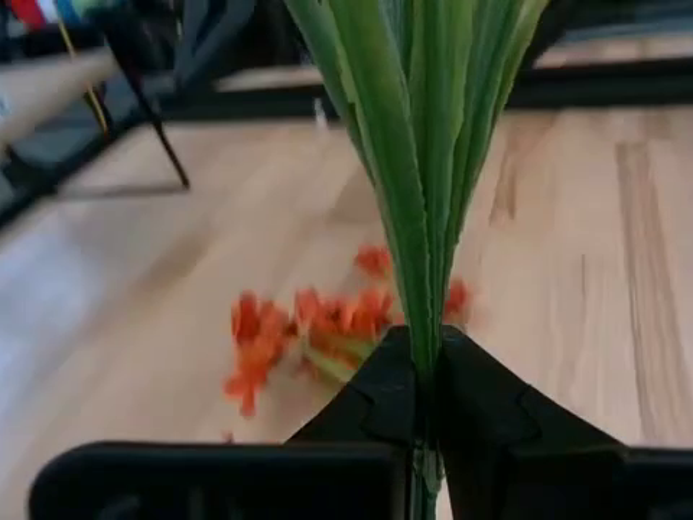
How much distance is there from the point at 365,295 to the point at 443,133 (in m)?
0.247

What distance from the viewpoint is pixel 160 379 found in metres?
0.314

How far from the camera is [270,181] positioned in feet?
1.609

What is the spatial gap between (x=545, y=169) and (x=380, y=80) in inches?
14.54

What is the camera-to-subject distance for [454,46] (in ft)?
0.255

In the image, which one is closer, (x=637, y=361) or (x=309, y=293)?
(x=637, y=361)

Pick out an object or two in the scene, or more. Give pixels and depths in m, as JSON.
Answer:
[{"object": "orange sprig", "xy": [315, 325], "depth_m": 0.256}]

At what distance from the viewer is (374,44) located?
0.075 m

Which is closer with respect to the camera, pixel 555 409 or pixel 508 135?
pixel 555 409

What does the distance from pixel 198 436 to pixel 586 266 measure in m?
0.269

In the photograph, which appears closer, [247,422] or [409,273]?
[409,273]

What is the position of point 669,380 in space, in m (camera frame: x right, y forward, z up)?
(0.169, 0.236, -0.063)

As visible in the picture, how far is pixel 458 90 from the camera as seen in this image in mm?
80

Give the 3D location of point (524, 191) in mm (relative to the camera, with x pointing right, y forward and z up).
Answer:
(149, 384, 57)

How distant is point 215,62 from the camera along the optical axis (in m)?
0.279

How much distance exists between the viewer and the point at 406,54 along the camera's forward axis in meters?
0.079

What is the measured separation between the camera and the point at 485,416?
0.205 feet

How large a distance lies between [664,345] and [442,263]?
0.234m
